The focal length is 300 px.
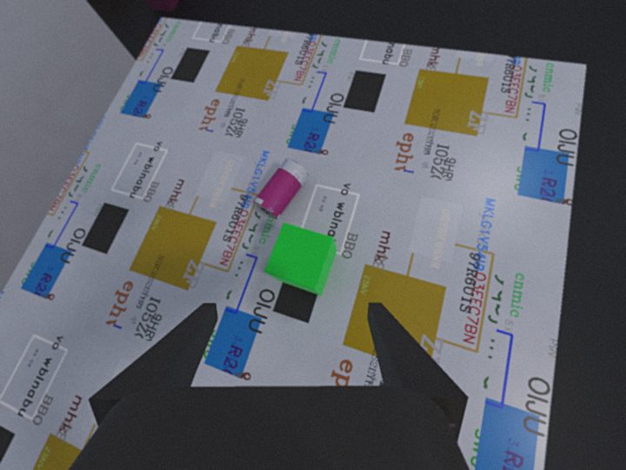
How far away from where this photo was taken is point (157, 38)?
45.7 cm

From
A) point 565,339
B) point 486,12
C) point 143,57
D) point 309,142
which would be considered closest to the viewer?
point 309,142

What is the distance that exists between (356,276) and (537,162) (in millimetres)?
229

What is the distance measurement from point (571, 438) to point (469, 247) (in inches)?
34.92

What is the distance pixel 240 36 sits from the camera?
1.420 feet

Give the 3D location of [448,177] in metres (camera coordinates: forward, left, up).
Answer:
(0.323, -0.148, 0.063)

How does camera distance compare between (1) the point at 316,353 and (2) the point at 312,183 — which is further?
(2) the point at 312,183

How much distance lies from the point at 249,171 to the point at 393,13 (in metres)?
1.377

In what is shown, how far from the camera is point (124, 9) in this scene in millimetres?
1587

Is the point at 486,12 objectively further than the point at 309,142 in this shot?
Yes

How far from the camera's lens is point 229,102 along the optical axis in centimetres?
39.9

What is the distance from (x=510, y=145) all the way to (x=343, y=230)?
0.205 metres

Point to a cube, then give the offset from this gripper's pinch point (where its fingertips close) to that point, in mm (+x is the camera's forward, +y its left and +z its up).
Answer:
(302, 258), offset (116, -1, 18)

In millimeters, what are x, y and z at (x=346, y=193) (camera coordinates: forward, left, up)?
(335, -38, 47)

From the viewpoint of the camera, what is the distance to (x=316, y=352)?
0.949 feet

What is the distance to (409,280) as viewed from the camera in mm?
297

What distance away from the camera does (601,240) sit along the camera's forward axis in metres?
0.914

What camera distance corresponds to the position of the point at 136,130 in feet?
1.338

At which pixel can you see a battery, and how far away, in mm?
[281, 188], 313 mm
